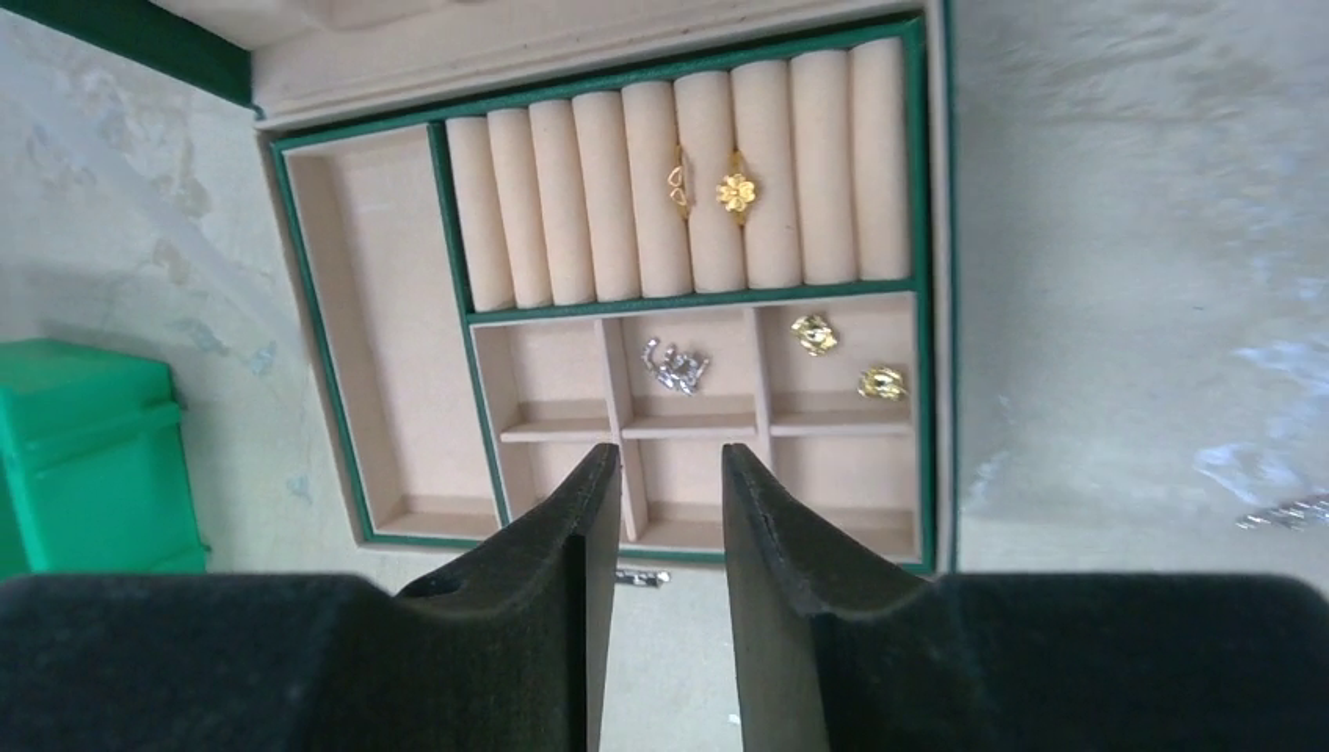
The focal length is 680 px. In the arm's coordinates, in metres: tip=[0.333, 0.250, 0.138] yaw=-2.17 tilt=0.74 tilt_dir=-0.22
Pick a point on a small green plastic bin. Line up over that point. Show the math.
Small green plastic bin: at (94, 478)
Spot straight below the gripper: (747, 383)
Error right in the image: about -0.323 m
Error up in the image: about -0.069 m
Image right, in the arm's axes = (cos(yaw), sin(yaw)) = (cos(-2.17), sin(-2.17)) = (-0.564, -0.826)
Image up, in the arm's axes = (-sin(yaw), cos(yaw)) = (0.826, -0.564)
Move = error right * image right + error up * image up = -0.323 * (-0.564, -0.826) + (-0.069) * (0.826, -0.564) = (0.125, 0.306) m
New position = tip + move = (0.333, 0.250) + (0.125, 0.306) = (0.458, 0.556) m
Length of the move = sqrt(0.125^2 + 0.306^2) = 0.331 m
Lined up before moving (within 0.02 m)? 0.331 >= 0.02, so no
